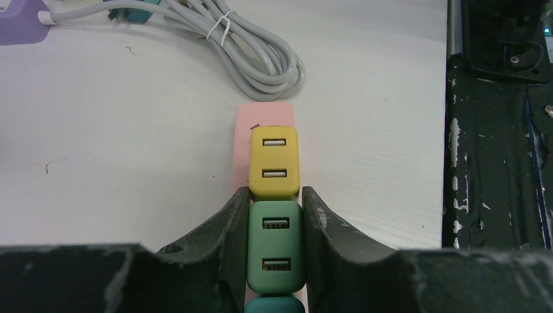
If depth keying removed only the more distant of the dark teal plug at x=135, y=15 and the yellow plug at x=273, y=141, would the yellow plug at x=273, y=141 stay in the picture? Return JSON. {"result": "yes"}
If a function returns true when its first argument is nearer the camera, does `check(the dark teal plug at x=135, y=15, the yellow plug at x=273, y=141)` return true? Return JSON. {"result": "no"}
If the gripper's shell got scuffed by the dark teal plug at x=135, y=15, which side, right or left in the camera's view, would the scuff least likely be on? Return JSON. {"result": "right"}
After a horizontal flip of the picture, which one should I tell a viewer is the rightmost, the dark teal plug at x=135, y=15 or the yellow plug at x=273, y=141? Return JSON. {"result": "the dark teal plug"}
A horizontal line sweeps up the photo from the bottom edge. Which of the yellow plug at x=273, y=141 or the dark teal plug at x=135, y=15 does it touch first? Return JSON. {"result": "the yellow plug"}
